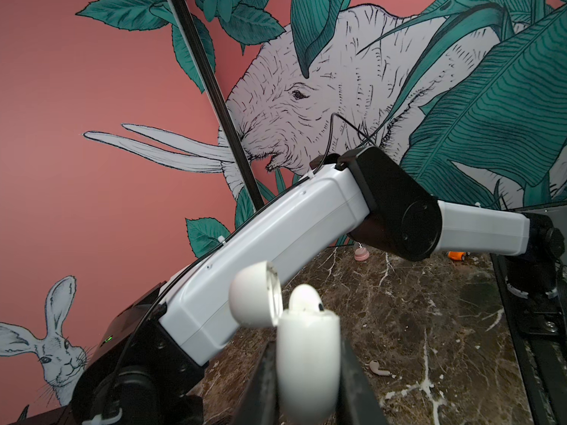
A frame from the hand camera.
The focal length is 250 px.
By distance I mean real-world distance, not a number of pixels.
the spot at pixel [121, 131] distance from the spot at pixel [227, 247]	67.6 cm
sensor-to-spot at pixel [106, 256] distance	64.9 cm
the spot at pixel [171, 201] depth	79.2 cm
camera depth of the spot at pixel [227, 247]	21.0 cm
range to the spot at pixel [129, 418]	16.2 cm
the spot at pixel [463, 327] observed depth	39.4 cm
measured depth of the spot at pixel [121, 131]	71.7 cm
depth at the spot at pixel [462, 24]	53.2 cm
